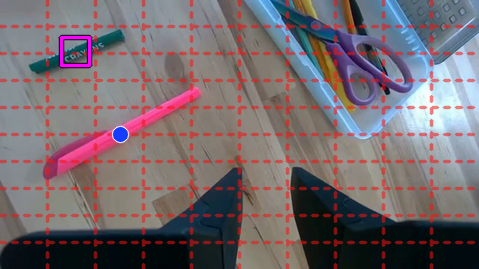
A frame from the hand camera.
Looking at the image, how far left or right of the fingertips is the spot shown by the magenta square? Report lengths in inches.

left 5.8 inches

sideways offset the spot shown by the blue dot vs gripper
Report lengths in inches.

left 4.4 inches

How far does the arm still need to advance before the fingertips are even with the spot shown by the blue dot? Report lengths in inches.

approx. 3.5 inches

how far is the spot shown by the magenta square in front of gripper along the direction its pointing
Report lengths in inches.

approx. 4.4 inches

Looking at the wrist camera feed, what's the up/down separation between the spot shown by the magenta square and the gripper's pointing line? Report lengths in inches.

up 2.0 inches

